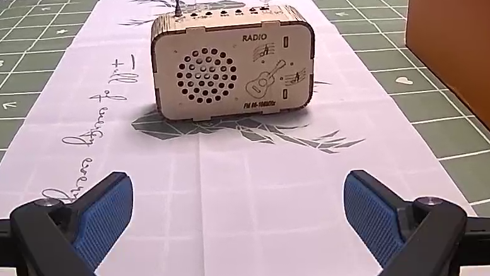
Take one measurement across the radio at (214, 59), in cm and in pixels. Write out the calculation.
True span ~ 11.6 cm
Edge pixels: (151, 59), (314, 59)
Span in pixels = 314 - 151 = 163 px
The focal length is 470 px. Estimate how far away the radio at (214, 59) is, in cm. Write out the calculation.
Distance from the camera = focal length * true span / span in pixels = 470 * 11.6 / 163 = 33.4 cm
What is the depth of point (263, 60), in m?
0.335
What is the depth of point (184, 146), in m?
0.320
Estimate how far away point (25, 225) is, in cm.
8.7
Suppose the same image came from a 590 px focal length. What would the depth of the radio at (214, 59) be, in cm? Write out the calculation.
Distance from the camera = focal length * true span / span in pixels = 590 * 11.6 / 163 = 42.0 cm
